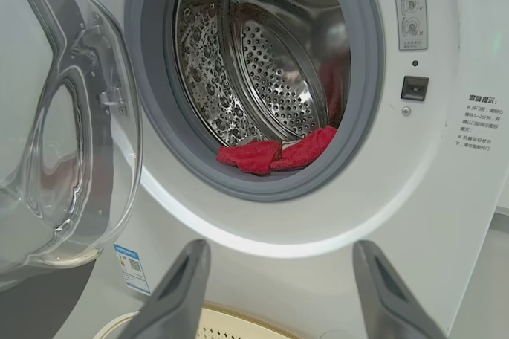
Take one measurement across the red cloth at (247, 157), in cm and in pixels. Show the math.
Physical size ≈ 8.9 cm
Edge pixels: (217, 157), (280, 157)
Size in pixels = 280 - 217 = 63 px
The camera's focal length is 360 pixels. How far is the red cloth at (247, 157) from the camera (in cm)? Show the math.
Depth = focal length · physical size / size in pixels = 360 · 8.9 / 63 = 50.9 cm
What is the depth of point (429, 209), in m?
0.351
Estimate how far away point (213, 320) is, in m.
0.527
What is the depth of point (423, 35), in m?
0.298
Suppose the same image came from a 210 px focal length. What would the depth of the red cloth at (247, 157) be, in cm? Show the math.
Depth = focal length · physical size / size in pixels = 210 · 8.9 / 63 = 29.7 cm
